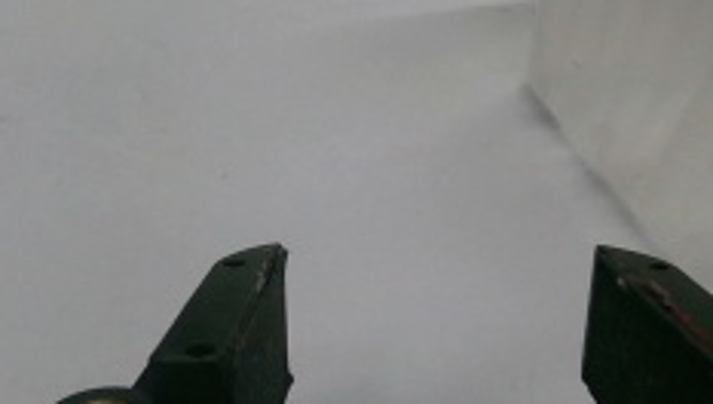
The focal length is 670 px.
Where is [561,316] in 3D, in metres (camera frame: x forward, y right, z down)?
(0.190, 0.060, 0.034)

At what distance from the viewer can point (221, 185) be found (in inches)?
8.58

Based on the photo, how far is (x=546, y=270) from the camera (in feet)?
0.661

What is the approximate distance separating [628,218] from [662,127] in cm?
3.9

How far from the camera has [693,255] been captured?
19.1 cm

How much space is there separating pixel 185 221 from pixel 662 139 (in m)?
0.144

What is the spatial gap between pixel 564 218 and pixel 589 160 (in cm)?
2.6

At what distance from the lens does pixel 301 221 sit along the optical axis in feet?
0.686

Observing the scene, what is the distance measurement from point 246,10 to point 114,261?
0.136 meters

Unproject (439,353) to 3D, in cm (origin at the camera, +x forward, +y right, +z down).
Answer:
(18.0, 2.3, 4.2)

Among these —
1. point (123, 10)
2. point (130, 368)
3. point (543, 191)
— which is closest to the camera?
point (130, 368)

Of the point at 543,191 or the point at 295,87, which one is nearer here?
the point at 543,191

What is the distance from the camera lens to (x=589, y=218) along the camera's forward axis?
218 millimetres

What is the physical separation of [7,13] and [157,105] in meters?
0.086

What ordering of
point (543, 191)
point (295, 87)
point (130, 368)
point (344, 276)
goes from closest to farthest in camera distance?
1. point (130, 368)
2. point (344, 276)
3. point (543, 191)
4. point (295, 87)

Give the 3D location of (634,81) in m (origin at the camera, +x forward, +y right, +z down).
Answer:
(0.197, 0.082, -0.035)

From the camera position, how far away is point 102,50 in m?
0.262

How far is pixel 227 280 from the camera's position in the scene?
0.091 m

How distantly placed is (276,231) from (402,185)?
1.79 inches

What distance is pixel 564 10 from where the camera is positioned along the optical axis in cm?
22.2

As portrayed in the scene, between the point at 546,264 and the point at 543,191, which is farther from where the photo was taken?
the point at 543,191

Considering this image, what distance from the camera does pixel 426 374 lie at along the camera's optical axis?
0.175 meters

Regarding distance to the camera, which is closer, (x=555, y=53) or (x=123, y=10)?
(x=555, y=53)
